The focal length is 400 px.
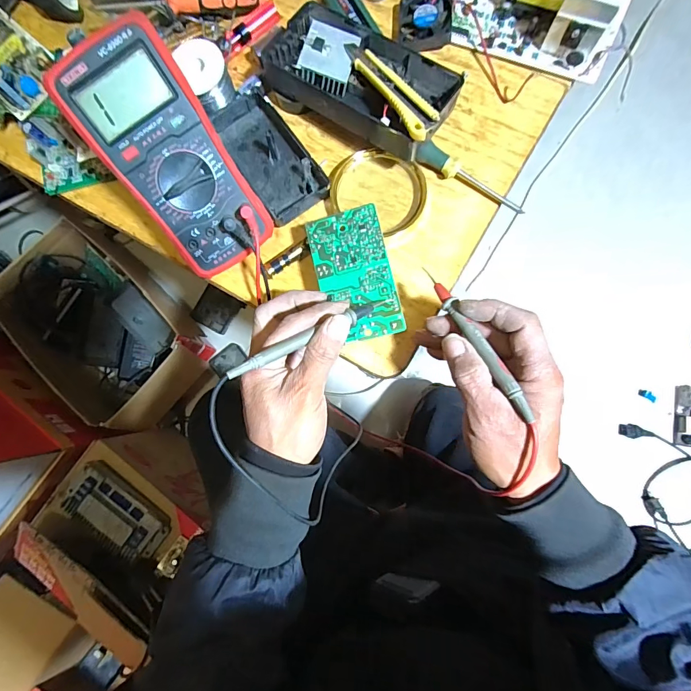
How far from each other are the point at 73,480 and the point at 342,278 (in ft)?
1.890

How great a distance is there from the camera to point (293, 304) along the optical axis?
1.097 ft

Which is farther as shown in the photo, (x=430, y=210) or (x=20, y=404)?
(x=20, y=404)

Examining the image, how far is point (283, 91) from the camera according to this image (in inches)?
14.98

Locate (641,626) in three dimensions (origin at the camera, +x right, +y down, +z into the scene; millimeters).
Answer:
(189, 181, 259)

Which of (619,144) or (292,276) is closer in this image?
(292,276)

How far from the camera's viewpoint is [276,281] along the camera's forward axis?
38.3cm

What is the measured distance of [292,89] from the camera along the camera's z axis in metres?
0.375

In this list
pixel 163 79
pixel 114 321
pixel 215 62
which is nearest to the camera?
pixel 163 79

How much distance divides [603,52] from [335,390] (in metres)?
0.676

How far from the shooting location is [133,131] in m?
0.303

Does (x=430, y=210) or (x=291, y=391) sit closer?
(x=291, y=391)

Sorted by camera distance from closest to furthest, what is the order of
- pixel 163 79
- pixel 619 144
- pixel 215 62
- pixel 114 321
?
1. pixel 163 79
2. pixel 215 62
3. pixel 114 321
4. pixel 619 144

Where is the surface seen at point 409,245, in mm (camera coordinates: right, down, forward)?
(59, -95, 387)

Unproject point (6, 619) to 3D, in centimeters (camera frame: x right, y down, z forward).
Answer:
(-58.0, 46.8, 62.1)

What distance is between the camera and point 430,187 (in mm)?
392

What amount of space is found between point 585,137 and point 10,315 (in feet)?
4.222

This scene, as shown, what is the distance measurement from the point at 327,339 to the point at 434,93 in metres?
0.256

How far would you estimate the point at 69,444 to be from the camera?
64.4 centimetres

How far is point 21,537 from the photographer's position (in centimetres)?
57.0

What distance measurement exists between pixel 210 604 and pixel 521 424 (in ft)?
0.799

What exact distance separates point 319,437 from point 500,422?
0.129 metres

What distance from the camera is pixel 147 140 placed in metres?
0.306
